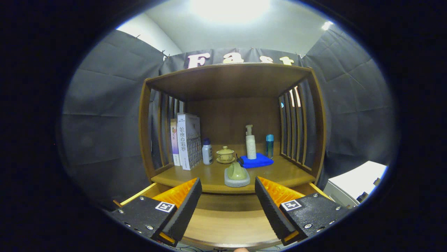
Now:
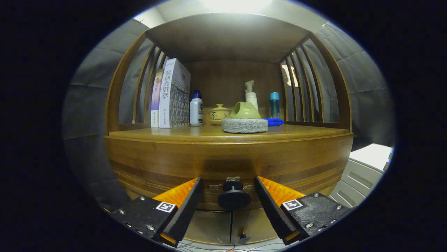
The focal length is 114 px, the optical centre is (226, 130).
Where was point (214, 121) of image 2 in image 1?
[220, 161]
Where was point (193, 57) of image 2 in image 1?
[200, 97]
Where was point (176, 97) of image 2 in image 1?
[191, 146]
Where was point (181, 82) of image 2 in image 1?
[193, 132]
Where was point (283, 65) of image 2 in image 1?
[281, 100]
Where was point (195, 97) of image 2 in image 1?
[205, 144]
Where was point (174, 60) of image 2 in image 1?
[184, 116]
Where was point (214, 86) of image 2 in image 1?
[221, 125]
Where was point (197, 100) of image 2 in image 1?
[207, 147]
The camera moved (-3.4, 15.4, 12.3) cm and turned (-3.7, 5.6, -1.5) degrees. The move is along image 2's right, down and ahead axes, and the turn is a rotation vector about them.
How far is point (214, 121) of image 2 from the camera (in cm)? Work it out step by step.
Same point in image 1: (220, 161)
Lens distortion: too large to triangulate
Depth ≈ 36.5 cm
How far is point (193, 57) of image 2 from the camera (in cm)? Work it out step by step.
Same point in image 1: (200, 97)
Lens distortion: too large to triangulate
Depth ≈ 40.8 cm
